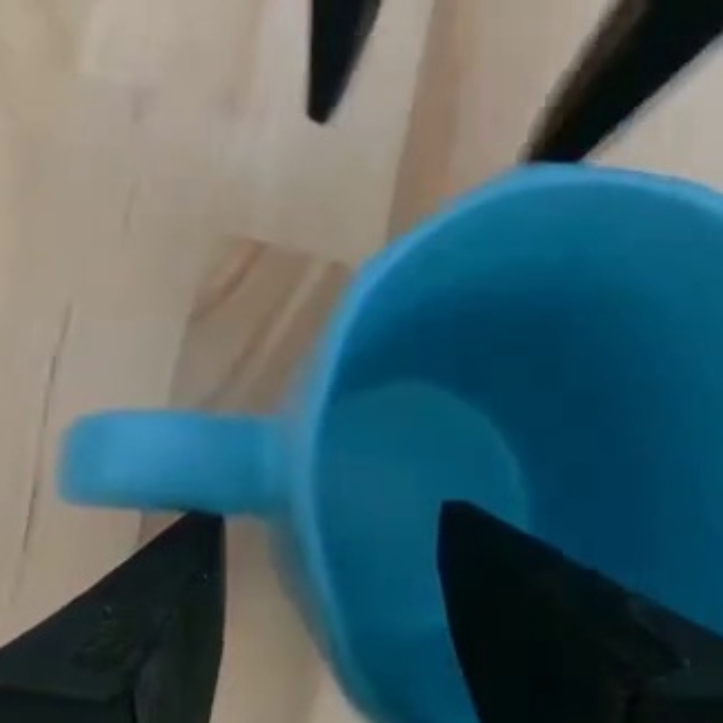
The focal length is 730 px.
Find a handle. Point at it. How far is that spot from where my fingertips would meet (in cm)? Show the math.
Where the fingertips would meet: at (343, 529), depth ≈ 10.9 cm
Handle: at (156, 463), depth ≈ 9.7 cm
Ahead = object depth - fingertip depth = 9.7 - 10.9 = -1.2 cm
Right of the fingertips ≈ -2.6 cm
Down from the fingertips ≈ -1.1 cm
Straight-line distance = sqrt(ahead^2 + right^2 + down^2) = sqrt((-1.2)^2 + (-2.6)^2 + (-1.1)^2) = 3.1 cm
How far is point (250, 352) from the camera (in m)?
0.185
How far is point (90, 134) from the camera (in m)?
0.188
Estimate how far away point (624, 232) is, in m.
0.107
